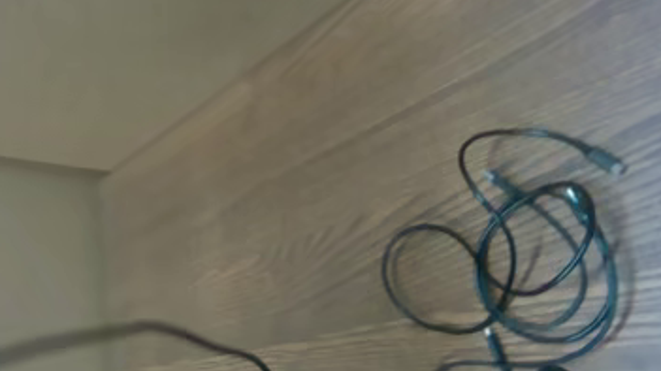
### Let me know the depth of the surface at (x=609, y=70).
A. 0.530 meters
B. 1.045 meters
A

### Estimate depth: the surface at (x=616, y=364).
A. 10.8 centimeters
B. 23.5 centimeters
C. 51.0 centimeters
C

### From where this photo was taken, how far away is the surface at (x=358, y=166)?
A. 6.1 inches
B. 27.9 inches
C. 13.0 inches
B

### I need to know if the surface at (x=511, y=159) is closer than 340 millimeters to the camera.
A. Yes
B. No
B

